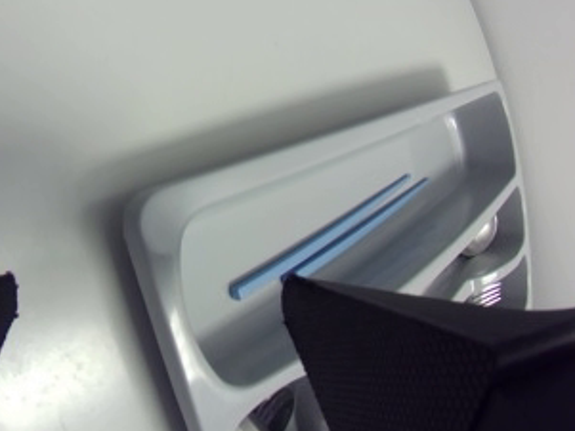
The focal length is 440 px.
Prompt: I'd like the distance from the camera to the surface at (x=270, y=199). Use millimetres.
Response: 214 mm from the camera.

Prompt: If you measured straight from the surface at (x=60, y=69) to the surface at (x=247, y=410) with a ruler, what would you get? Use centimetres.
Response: The distance is about 15 cm.

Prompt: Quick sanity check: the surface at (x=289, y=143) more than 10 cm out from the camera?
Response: Yes

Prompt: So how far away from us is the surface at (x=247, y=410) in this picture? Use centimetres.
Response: Looks like 16 cm.

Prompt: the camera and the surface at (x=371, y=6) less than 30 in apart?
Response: Yes

